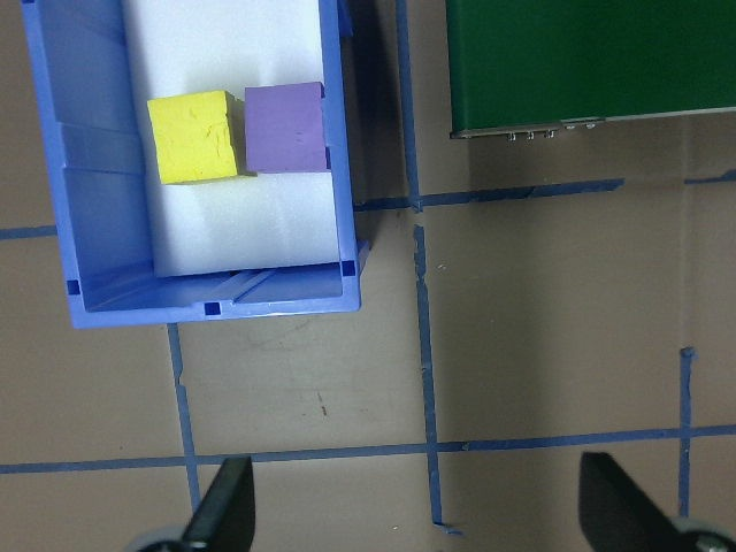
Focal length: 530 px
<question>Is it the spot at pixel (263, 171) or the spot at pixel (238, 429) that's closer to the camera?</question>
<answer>spot at pixel (263, 171)</answer>
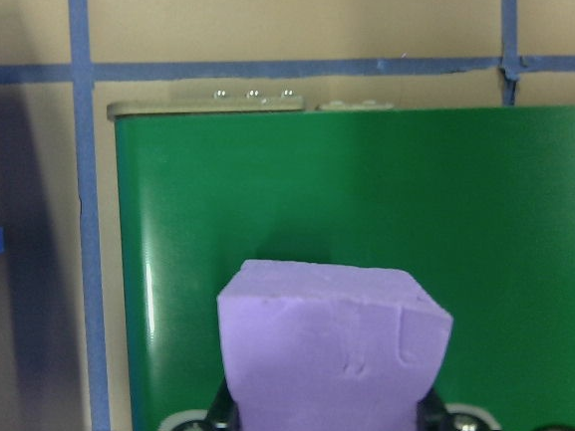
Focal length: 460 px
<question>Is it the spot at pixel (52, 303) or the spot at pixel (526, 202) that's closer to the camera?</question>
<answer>spot at pixel (526, 202)</answer>
